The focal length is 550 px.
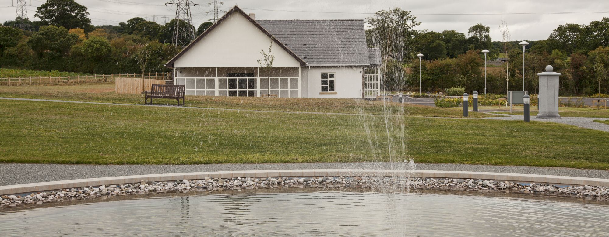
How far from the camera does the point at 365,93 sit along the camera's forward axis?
143 feet

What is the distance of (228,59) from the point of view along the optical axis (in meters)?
38.6

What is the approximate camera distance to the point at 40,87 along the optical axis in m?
45.7

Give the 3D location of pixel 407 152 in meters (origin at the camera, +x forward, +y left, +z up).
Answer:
(13.05, -2.47, -0.81)

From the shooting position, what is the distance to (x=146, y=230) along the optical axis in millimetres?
7227

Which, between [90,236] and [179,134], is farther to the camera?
[179,134]

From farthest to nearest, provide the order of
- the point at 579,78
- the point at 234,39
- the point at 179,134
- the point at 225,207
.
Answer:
the point at 579,78 → the point at 234,39 → the point at 179,134 → the point at 225,207

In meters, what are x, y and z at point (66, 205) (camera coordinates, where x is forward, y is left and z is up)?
(8.38, 3.65, -1.34)

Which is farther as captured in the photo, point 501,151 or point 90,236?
point 501,151

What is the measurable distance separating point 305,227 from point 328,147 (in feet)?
21.8

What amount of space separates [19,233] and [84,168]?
3.73 metres

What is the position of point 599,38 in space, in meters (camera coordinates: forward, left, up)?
(68.00, -36.75, 9.95)

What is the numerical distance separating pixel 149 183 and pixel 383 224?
4226 millimetres

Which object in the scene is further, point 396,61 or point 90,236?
point 396,61

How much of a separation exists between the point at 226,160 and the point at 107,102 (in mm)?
16223

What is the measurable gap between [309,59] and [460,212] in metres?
32.9

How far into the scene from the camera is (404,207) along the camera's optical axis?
27.6ft

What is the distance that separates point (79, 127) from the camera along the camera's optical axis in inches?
657

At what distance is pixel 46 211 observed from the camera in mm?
8031

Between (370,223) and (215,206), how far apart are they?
2436 mm

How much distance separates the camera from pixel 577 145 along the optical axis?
13875 millimetres

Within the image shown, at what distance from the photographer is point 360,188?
965cm

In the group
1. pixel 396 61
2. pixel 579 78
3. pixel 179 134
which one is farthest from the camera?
pixel 396 61
